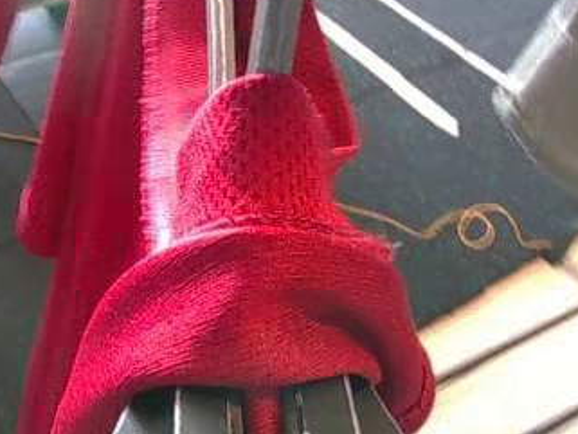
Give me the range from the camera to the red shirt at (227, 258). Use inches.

3.0 in.

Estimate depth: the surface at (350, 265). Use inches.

3.2 in.

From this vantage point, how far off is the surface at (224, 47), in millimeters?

116 mm.

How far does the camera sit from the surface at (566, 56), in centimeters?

48.8 cm.

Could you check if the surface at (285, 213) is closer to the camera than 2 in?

Nope.

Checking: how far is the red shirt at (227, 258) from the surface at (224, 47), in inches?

2.0 in.

